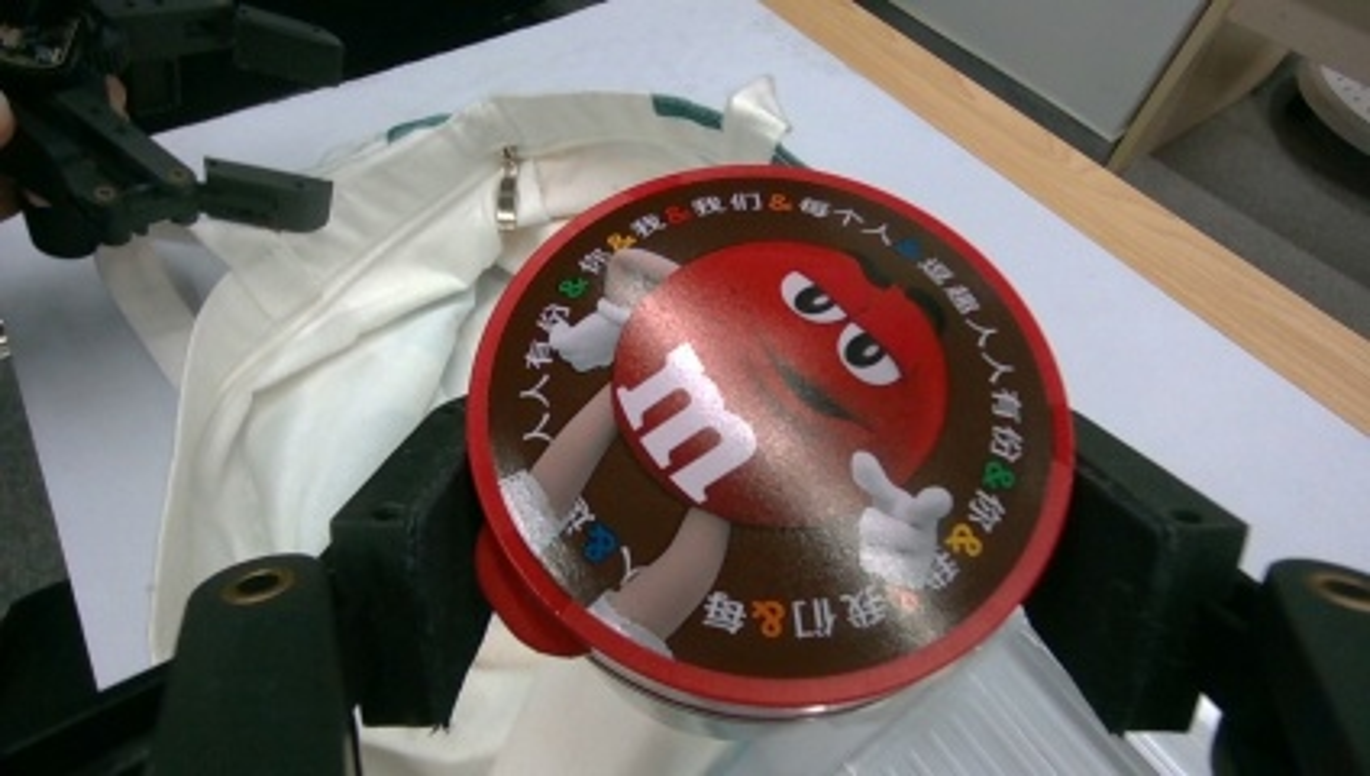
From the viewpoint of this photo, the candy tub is 79mm away.
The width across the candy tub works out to 67mm.
